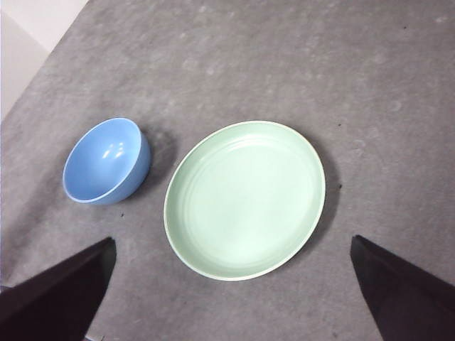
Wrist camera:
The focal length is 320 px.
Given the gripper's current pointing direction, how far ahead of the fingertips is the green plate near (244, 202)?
242 millimeters
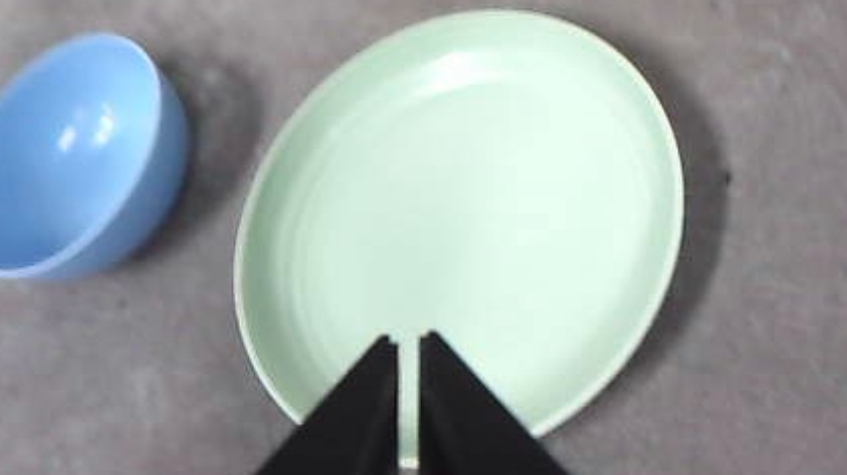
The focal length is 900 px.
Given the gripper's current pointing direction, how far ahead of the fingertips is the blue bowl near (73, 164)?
380 millimeters
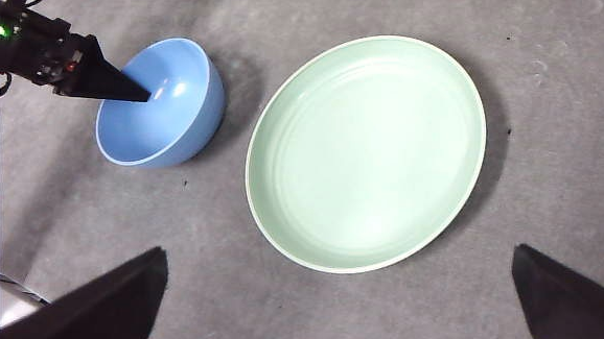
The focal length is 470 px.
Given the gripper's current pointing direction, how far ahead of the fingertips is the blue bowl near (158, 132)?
367 millimeters
